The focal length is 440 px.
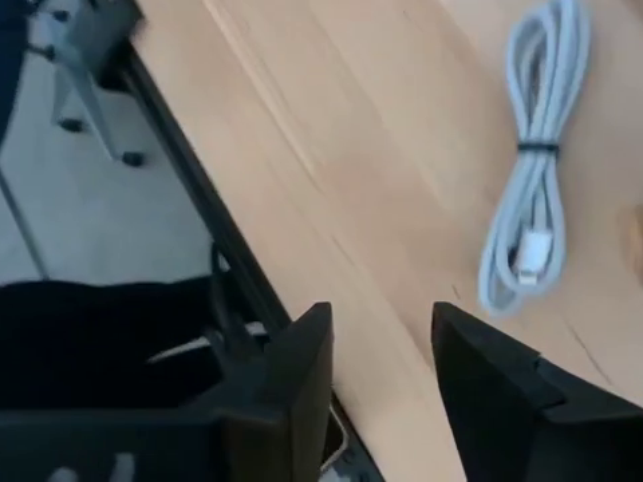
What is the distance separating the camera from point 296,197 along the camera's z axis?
22.8 centimetres

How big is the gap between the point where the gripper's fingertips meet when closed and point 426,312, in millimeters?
95

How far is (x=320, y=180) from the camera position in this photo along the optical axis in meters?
0.219

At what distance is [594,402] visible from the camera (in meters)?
0.058

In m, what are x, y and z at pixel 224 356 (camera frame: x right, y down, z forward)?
(-0.047, 0.056, 0.216)

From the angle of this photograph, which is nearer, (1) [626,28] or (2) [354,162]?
(1) [626,28]

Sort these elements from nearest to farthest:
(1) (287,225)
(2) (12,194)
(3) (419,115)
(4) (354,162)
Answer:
(3) (419,115) < (4) (354,162) < (1) (287,225) < (2) (12,194)

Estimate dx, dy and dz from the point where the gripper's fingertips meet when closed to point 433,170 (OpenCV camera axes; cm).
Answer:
(3.2, -4.9, 7.9)

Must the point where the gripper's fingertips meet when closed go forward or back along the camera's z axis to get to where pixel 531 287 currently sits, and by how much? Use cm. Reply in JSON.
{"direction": "forward", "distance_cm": 5.4}

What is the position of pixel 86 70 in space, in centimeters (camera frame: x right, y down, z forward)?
(-15.8, -11.5, 30.3)

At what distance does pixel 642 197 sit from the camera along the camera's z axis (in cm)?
14.7

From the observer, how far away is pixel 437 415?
20.1 centimetres

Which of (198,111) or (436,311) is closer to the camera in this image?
(436,311)

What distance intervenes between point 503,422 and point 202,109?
9.20 inches

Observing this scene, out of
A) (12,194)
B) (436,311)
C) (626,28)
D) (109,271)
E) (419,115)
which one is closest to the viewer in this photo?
(436,311)

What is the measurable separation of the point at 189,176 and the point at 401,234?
0.458 feet

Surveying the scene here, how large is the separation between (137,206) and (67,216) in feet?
1.483

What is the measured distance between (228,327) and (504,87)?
0.553 feet

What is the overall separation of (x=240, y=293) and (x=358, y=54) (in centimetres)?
14.0

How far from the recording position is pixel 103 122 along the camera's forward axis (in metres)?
1.464

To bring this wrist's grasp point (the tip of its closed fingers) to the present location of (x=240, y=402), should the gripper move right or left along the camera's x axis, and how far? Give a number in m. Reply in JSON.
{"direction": "left", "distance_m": 0.027}

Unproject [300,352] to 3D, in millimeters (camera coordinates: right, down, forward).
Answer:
(-4, 20, 77)

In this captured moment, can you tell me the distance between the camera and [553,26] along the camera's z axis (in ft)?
0.492

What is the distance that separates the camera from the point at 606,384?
0.529 ft

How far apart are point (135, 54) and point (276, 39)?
0.112 meters

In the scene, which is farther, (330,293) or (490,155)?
(330,293)

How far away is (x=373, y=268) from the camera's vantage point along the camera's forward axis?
0.686ft
